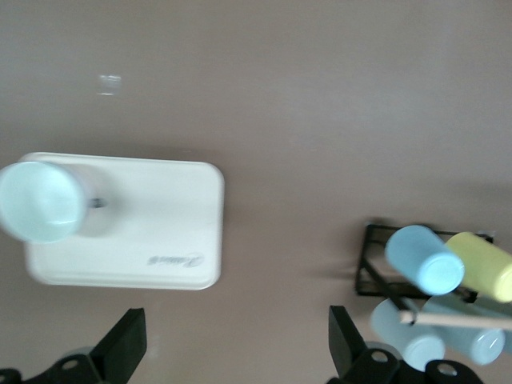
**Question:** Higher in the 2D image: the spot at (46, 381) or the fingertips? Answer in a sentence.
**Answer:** In the 2D image, the fingertips appear higher than the spot at (46, 381).

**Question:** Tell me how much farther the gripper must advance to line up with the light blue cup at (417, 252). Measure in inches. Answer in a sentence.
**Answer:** The fingertips would draw even with the light blue cup at (417, 252) after a forward move of 9.6 inches.

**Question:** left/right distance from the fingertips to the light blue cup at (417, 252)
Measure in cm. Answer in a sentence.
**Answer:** The lateral move that lines the hand up with the light blue cup at (417, 252) is 22.1 centimetres to the right.

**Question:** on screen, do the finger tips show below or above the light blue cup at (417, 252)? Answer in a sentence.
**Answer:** In the camera image, the finger tips are below the light blue cup at (417, 252).

